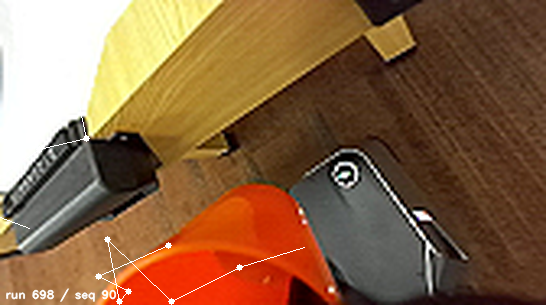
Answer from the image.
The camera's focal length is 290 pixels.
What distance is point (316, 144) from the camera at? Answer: Approximately 98.4 cm
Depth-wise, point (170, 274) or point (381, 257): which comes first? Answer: Point (170, 274)
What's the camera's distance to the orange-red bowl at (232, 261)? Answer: Approximately 15.2 cm
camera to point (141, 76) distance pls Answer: Approximately 21.7 cm
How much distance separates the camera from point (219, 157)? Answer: Approximately 124.5 cm
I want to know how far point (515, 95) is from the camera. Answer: Approximately 69.7 cm
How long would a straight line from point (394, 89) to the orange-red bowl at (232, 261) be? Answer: Approximately 81.1 cm
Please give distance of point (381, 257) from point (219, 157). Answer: Approximately 81.1 cm
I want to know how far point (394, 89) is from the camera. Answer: Approximately 83.6 cm
